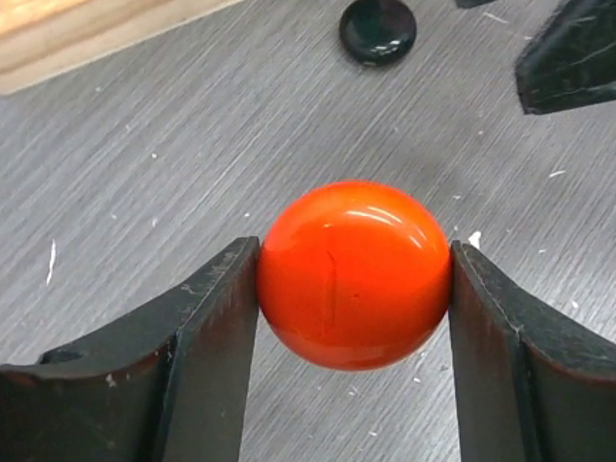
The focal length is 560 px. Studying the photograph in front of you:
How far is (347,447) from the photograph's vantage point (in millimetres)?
285

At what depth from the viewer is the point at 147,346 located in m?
0.082

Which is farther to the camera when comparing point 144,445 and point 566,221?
point 566,221

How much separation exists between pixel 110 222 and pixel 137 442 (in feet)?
0.918

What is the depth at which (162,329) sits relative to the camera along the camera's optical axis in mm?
90

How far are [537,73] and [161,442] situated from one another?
9.1 cm

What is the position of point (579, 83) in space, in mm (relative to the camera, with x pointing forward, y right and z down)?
(104, 54, -29)

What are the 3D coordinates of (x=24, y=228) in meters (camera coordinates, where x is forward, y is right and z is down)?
(0.337, -0.163, -0.002)

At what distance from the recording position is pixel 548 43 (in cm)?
10.2

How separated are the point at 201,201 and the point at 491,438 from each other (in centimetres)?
25.7

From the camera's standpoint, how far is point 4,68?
1.121ft

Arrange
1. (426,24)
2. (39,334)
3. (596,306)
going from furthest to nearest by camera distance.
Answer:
(426,24) > (39,334) > (596,306)

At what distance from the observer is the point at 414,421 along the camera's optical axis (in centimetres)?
28.5

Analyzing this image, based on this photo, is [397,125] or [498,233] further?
[397,125]

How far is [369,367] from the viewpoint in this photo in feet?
0.466

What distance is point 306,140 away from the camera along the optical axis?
335 millimetres

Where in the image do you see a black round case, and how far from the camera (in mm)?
(377, 27), 332 mm

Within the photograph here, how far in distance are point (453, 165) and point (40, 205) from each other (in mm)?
244

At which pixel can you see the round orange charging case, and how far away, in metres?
[353,272], 0.130 metres
